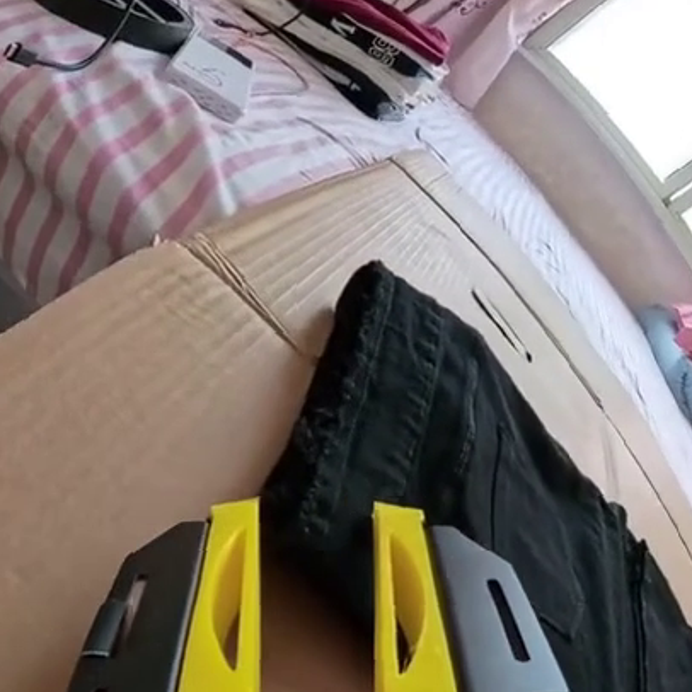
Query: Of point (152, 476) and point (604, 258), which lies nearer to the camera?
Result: point (152, 476)
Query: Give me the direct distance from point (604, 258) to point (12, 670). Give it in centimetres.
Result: about 340.4cm
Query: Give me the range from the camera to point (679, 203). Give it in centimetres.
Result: about 288.6cm
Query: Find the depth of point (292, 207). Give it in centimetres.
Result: about 52.9cm
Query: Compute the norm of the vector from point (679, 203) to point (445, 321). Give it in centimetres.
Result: about 344.1cm
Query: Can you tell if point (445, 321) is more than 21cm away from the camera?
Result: yes
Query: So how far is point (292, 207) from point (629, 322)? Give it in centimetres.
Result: about 251.2cm
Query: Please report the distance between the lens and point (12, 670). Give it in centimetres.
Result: about 13.4cm
